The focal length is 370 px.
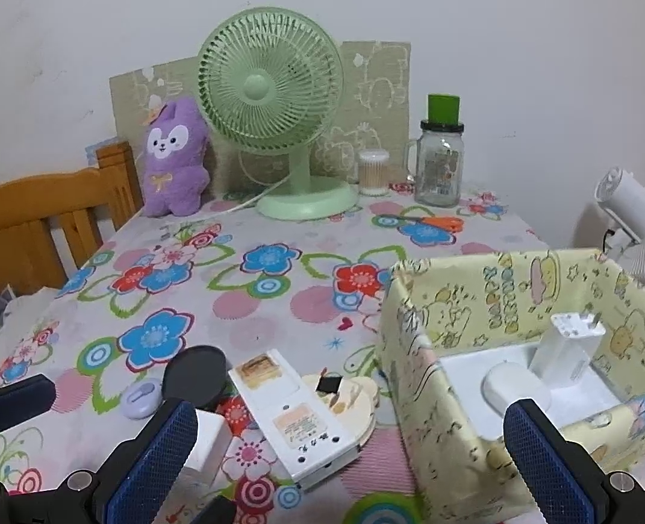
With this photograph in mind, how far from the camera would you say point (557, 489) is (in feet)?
0.204

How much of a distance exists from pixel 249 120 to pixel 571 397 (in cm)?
48.3

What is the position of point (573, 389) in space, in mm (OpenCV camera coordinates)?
(201, 99, 235)

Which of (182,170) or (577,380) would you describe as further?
(182,170)

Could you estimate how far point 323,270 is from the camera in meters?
0.436

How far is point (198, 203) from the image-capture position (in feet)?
2.106

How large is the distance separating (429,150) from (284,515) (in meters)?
0.538

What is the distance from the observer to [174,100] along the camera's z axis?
0.631 meters

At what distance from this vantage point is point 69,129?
0.649 metres

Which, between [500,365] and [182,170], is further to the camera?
[182,170]

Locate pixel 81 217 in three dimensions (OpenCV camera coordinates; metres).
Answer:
(-0.550, -0.114, 0.714)

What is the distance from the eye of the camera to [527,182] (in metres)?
0.704

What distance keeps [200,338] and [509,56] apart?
71.7cm

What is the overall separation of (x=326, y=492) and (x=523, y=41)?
0.791 m

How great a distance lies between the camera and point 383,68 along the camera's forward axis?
61.6 centimetres

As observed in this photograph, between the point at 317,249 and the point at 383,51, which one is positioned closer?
the point at 317,249

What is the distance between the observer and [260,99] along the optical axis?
449mm

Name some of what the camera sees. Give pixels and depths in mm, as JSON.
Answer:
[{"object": "purple plush", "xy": [171, 155], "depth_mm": 598}, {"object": "green desk fan", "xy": [270, 123], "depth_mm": 472}, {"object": "upright white plug charger", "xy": [563, 358], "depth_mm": 222}, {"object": "swab pot", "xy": [373, 172], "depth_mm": 635}, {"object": "white oval case", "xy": [515, 385], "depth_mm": 224}, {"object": "white power strip", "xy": [297, 424], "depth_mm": 207}]
